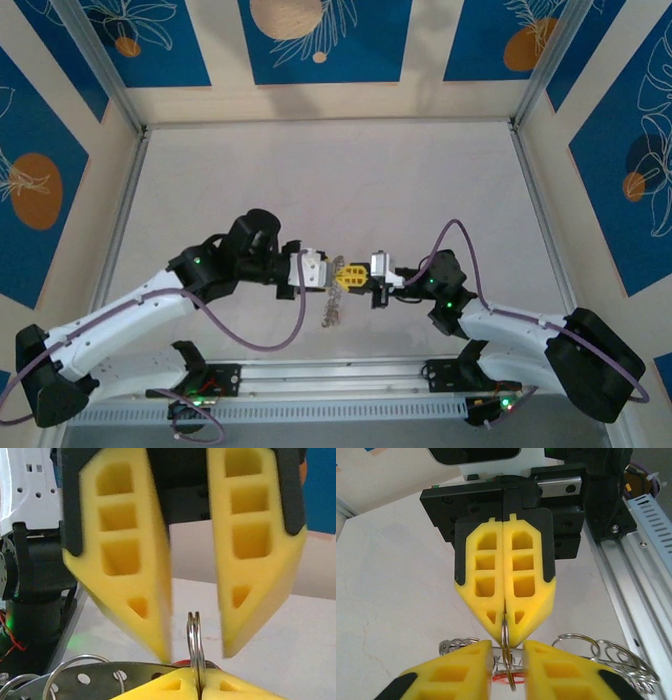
The spot at (142, 478) has a depth from the camera of 3.9 inches.
From the lens, the spot at (97, 626) is about 19.6 inches away.
A straight line from the spot at (4, 521) to the spot at (30, 637) would be 5.5 inches long.
The distance of the spot at (243, 472) from the spot at (83, 451) is about 1.9 inches.
Relative to the camera, the spot at (83, 451) sits at a depth of 4.1 inches.
Measured from the camera, the spot at (156, 685) is 3.2 inches away.
